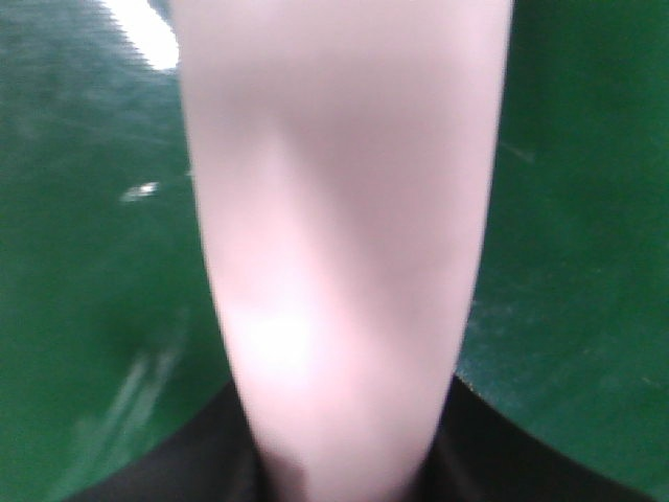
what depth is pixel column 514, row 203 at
The camera is 0.141 m from pixel column 514, row 203.
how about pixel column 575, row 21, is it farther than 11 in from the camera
No
